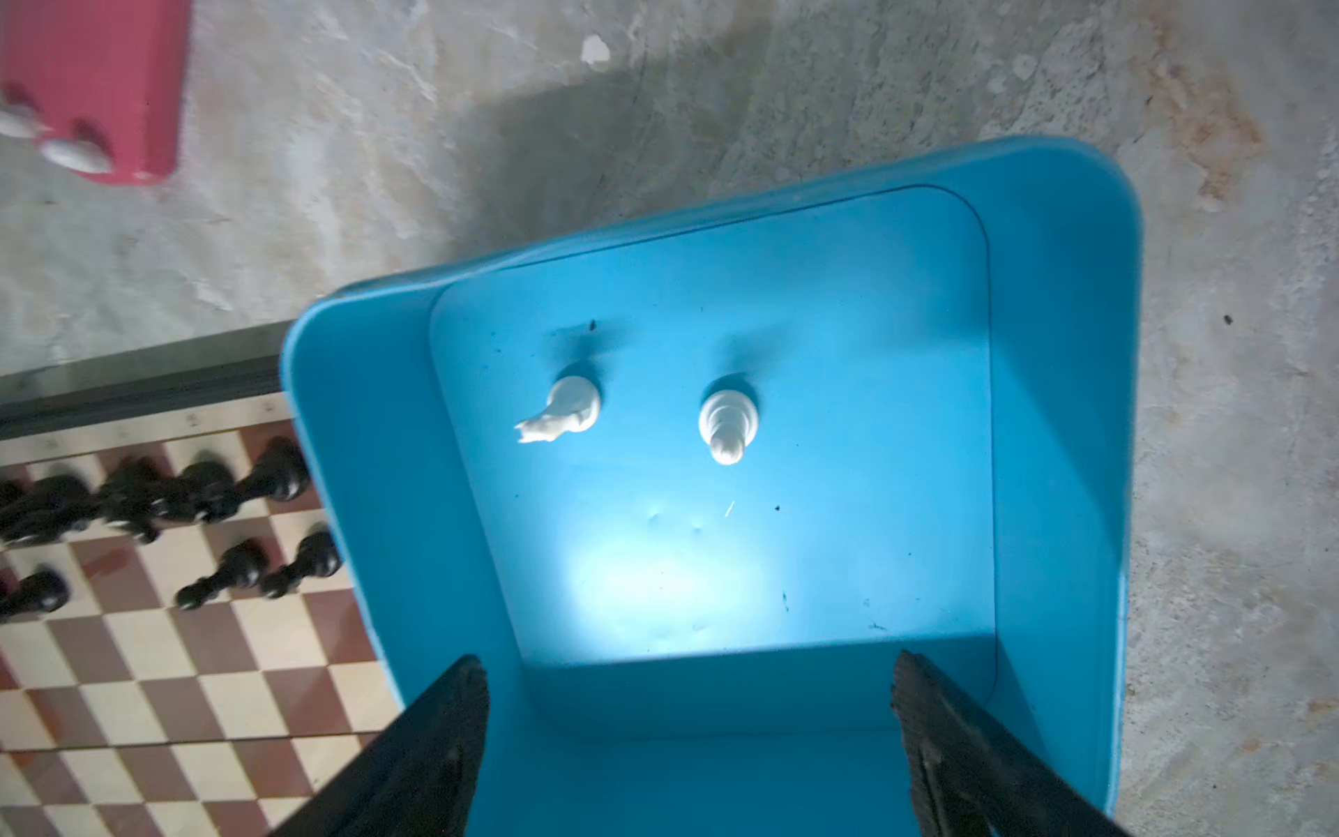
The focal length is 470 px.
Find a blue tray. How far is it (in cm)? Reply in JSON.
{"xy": [690, 608], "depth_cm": 18.2}
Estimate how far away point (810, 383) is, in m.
0.156
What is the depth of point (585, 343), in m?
0.159
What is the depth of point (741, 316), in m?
0.153
